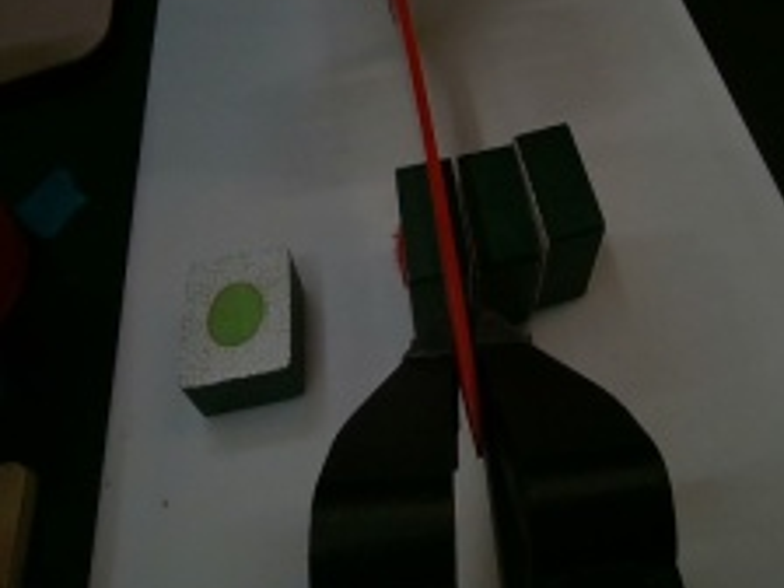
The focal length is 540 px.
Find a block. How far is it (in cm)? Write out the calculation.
Position in the image: (243, 313)
Edge pixels: (183, 332), (302, 332)
Apparent size = 302 − 183 = 119 px
Real size ≈ 4.2 cm
Depth = focal length × real size ÷ apparent size = 540 × 4.2 ÷ 119 = 19.1 cm
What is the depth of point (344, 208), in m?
0.235
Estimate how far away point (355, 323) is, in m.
0.210
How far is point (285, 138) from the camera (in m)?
0.254
